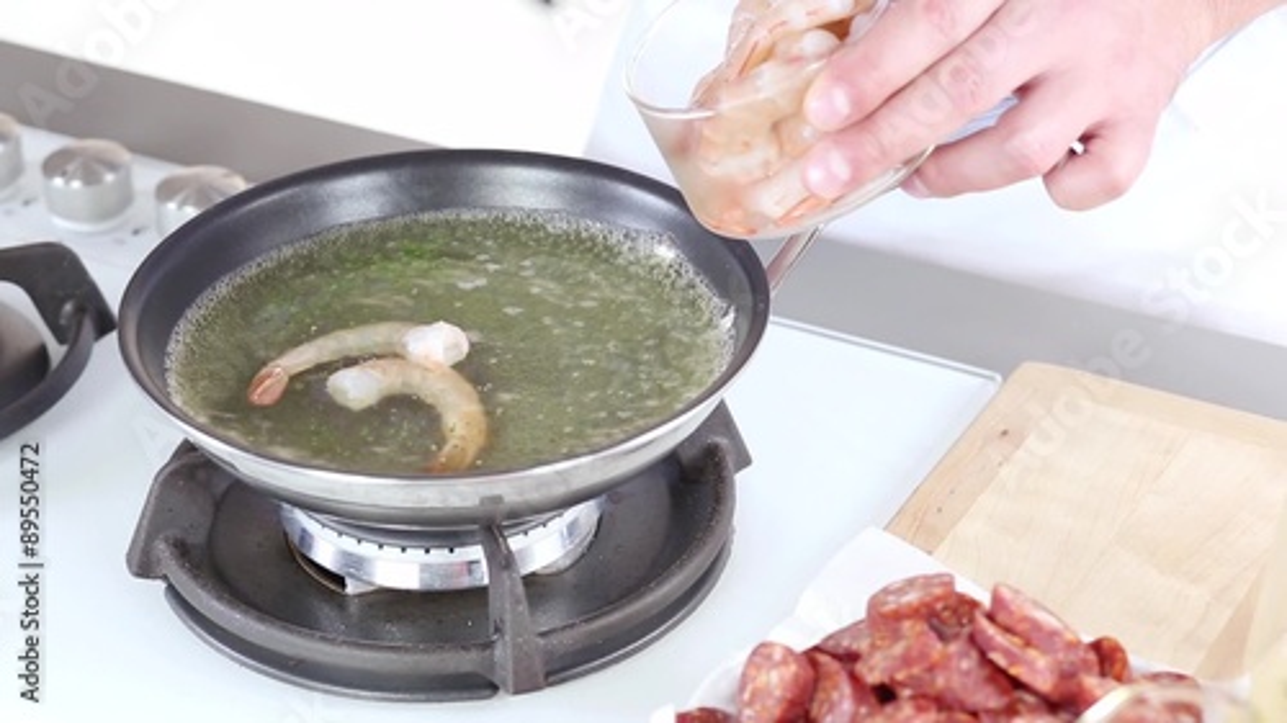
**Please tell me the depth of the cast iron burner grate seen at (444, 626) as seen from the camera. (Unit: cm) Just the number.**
115.1

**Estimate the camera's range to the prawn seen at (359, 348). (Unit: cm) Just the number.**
120.7

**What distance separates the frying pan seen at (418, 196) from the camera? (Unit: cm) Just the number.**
128.7

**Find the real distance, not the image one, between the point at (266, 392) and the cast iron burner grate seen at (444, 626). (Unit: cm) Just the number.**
11.6

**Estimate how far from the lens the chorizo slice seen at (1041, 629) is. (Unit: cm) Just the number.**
105.2

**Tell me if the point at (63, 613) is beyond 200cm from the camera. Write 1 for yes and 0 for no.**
0

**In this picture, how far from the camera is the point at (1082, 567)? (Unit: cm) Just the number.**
120.5

